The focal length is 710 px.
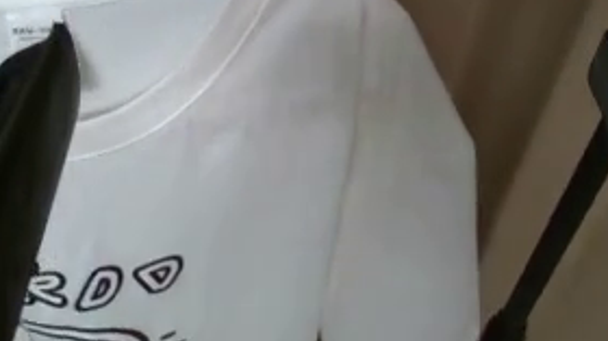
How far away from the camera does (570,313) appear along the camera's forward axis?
3.312 feet

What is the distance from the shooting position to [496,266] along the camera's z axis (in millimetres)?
959

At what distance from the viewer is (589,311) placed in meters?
0.986

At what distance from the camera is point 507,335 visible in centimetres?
57.3

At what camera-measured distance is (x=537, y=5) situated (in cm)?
70.3

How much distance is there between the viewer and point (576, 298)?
38.69 inches

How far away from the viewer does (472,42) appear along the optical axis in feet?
2.548

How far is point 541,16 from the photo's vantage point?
2.318ft

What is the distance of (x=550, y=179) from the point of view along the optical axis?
2.717 feet
